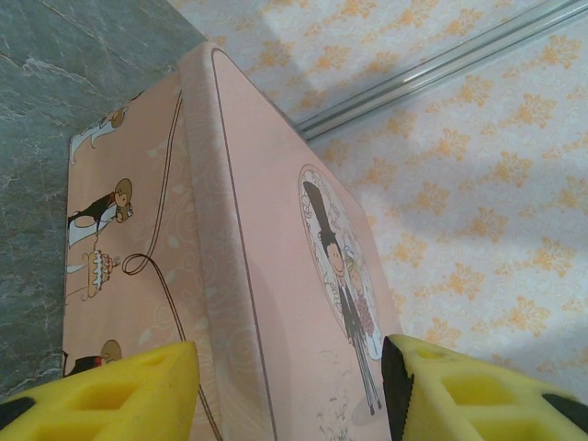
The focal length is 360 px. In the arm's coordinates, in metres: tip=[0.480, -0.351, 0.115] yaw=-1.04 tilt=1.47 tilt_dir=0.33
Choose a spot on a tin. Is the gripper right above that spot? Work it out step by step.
Tin: pixel (276, 257)
Going straight down, the gripper lands at: (272, 361)
Offset right in the picture ~ -0.003 m
Offset up in the picture ~ 0.036 m
Picture right, in the arm's axes = (cos(yaw), sin(yaw)) = (cos(-1.04), sin(-1.04)) = (0.506, -0.862)
Picture up, in the arm's axes = (-sin(yaw), cos(yaw)) = (0.862, 0.506)
Move = offset right * picture right + offset up * picture up = -0.003 * (0.506, -0.862) + 0.036 * (0.862, 0.506) = (0.030, 0.021) m
New position = tip + move = (0.480, -0.351) + (0.030, 0.021) = (0.510, -0.330) m
Distance to move = sqrt(0.030**2 + 0.021**2) = 0.037 m
Lined up (within 0.02 m)? 0.037 >= 0.02, so no
